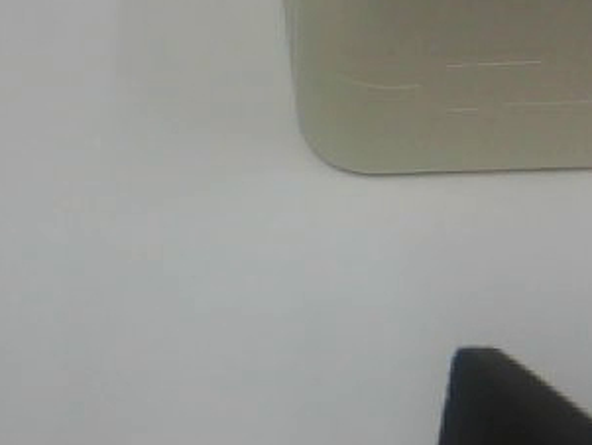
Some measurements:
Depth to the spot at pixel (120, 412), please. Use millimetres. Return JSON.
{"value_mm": 372}
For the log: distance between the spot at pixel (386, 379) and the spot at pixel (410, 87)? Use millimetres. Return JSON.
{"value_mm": 114}
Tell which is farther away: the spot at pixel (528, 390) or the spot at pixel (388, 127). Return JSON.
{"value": "spot at pixel (388, 127)"}
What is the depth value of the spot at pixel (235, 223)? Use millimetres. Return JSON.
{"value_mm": 427}
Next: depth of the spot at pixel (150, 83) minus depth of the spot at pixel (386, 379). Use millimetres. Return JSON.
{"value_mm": 82}
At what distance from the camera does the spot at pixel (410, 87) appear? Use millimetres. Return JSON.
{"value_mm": 393}
